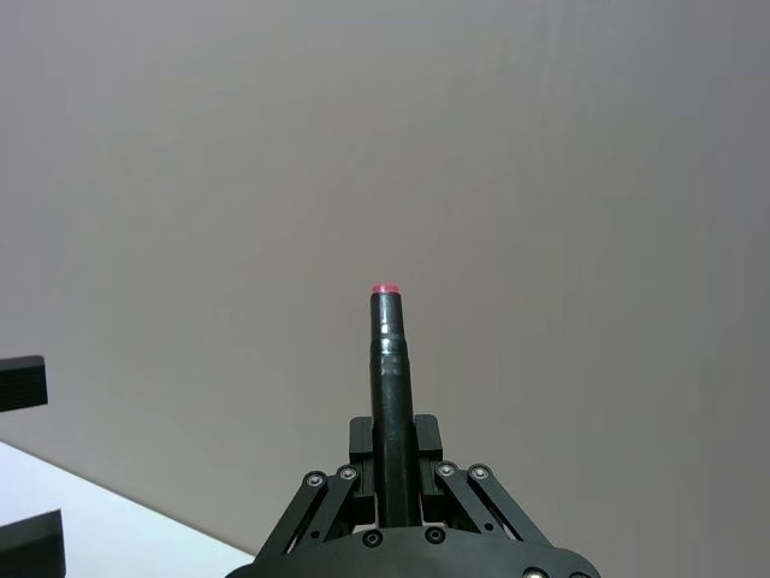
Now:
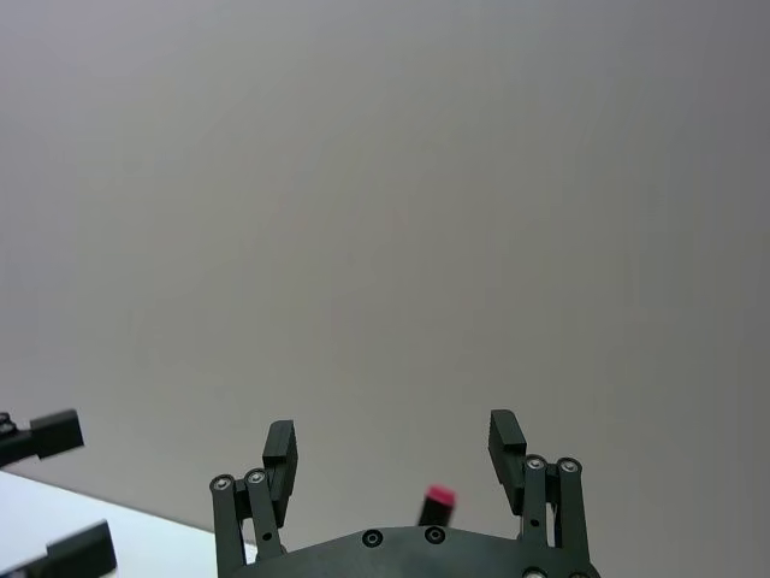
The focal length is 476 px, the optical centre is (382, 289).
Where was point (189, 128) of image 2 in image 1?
[228, 58]
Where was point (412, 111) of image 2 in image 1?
[496, 66]
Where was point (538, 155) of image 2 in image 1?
[644, 136]
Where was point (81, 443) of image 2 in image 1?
[45, 401]
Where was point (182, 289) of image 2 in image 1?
[191, 243]
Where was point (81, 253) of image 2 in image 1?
[82, 188]
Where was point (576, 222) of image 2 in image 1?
[679, 220]
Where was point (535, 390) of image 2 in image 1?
[594, 413]
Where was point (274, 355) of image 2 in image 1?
[287, 332]
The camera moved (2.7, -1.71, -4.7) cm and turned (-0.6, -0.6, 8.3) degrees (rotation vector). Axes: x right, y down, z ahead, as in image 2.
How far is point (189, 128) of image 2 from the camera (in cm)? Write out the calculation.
In image 1: (228, 58)
Lens distortion: small
Without the rotation = (228, 58) rotated by (0.6, 0.6, -8.3) degrees = (201, 77)
Disparity in y = 77 − 128 = -51 px
Pixels from centre = 77 − 289 = -212 px
Depth = (focal length × move down − pixels from centre × move ahead) ÷ disparity = (476 × (-1.71) − (-212) × (-4.7)) ÷ (-51) = (-813.96 − 996.4) ÷ (-51) = -1810.36 ÷ (-51) = 35.5 cm
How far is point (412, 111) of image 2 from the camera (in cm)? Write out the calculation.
In image 1: (496, 66)
Lens distortion: small
Without the rotation = (496, 66) rotated by (0.6, 0.6, -8.3) degrees = (468, 45)
Disparity in y = 45 − 111 = -66 px
Pixels from centre = 45 − 289 = -244 px
Depth = (focal length × move down − pixels from centre × move ahead) ÷ disparity = (476 × (-1.71) − (-244) × (-4.7)) ÷ (-66) = (-813.96 − 1146.8) ÷ (-66) = -1960.76 ÷ (-66) = 29.7 cm
